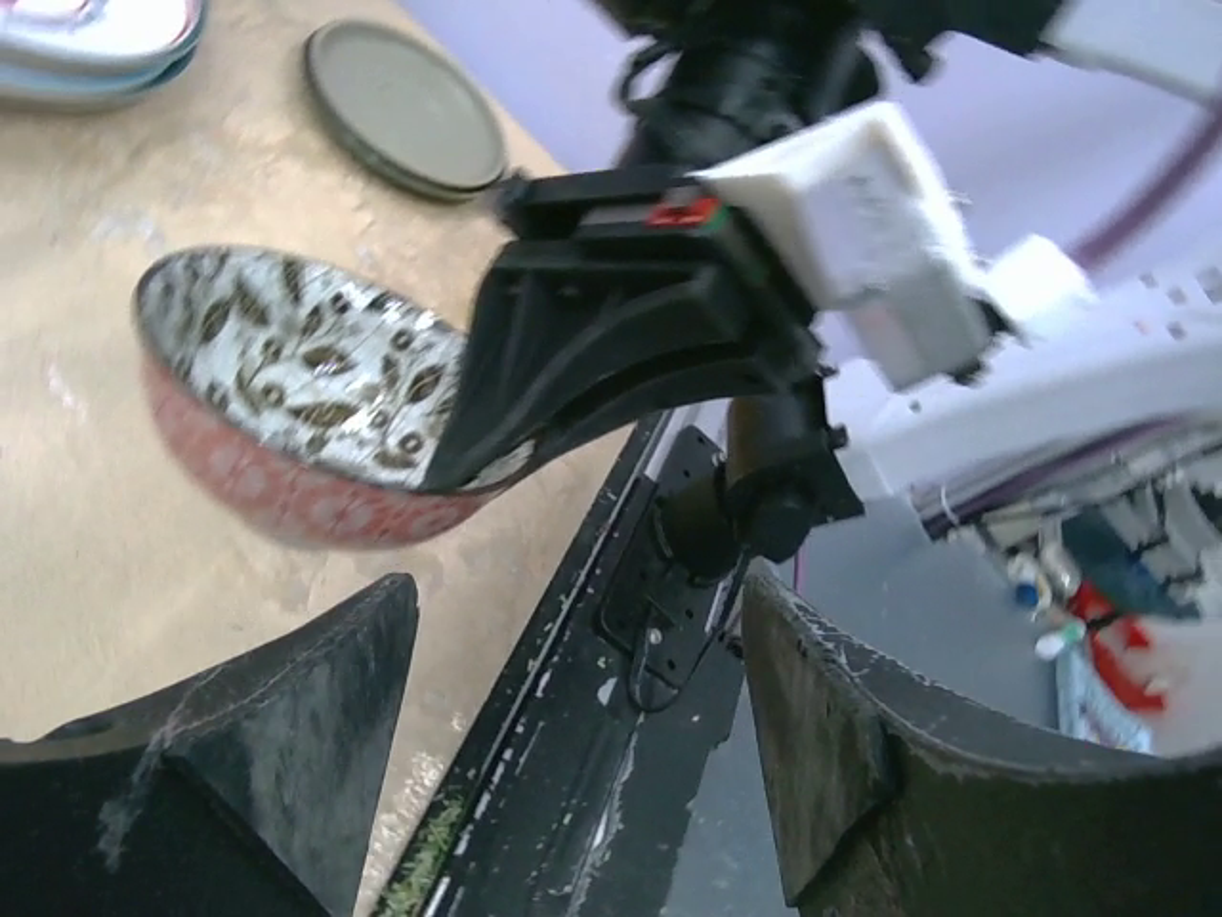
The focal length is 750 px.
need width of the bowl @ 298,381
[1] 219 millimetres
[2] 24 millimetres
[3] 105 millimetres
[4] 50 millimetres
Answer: 3
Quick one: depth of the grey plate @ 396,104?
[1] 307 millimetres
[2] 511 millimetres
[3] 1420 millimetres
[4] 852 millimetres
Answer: 2
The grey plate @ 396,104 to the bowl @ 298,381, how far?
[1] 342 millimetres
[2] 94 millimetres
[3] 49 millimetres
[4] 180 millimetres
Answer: 1
